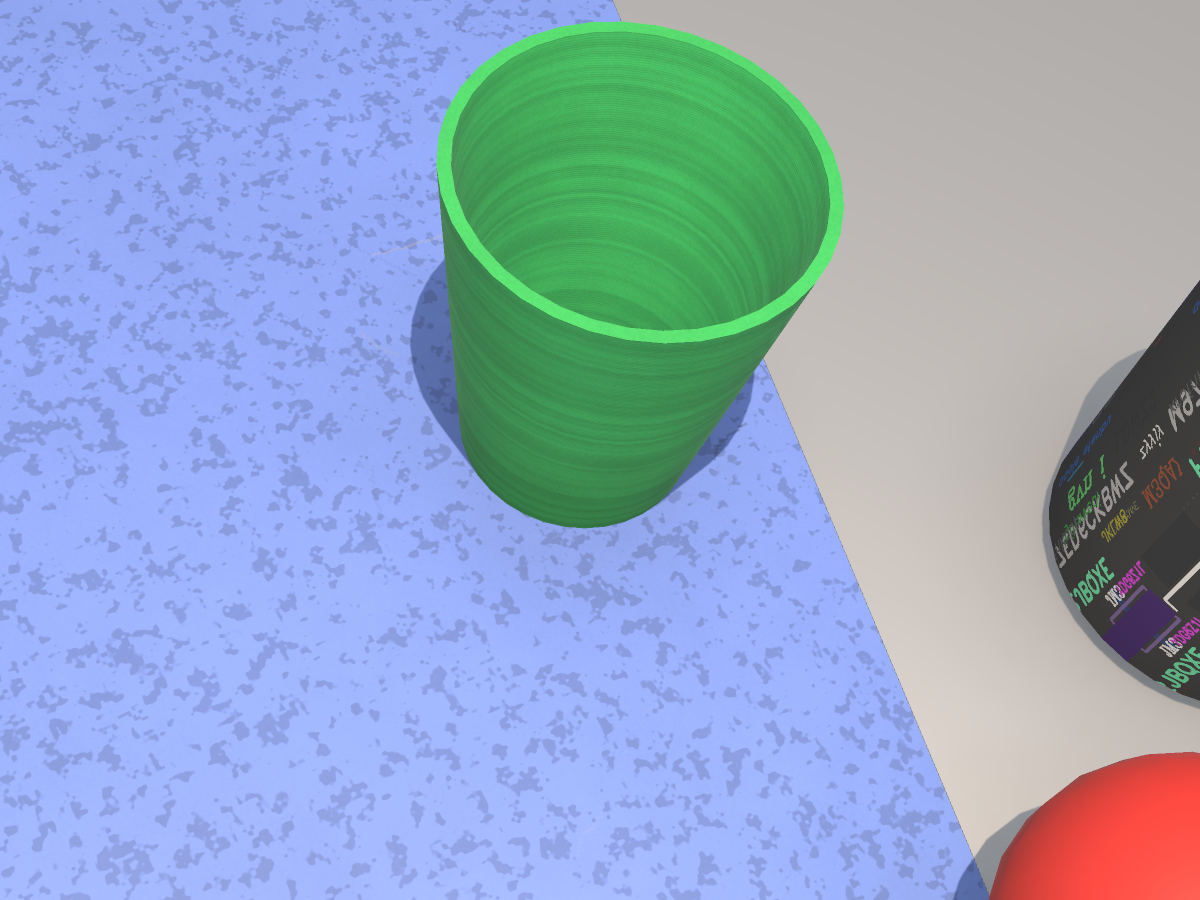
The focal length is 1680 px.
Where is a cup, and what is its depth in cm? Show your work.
Position in the image: (624, 234)
Edges: (625, 22), (667, 493)
Span in pixels = sqrt((667 - 625)**2 + (493 - 22)**2) = 473 px
True span ~ 11.5 cm
Distance from the camera = focal length * true span / span in pixels = 1680 * 11.5 / 473 = 40.8 cm
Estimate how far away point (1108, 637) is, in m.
0.418
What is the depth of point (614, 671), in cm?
40.2
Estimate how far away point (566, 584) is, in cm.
41.2
